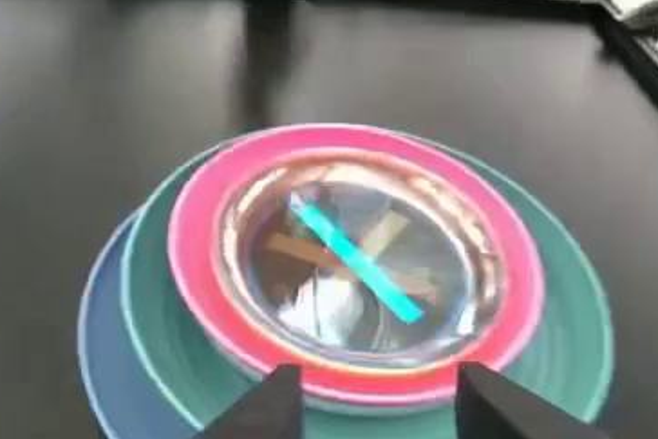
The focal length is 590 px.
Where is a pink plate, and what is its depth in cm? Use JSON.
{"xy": [342, 383], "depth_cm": 25.6}
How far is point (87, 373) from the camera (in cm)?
28.4
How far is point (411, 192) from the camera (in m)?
0.346
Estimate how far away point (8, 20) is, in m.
0.491
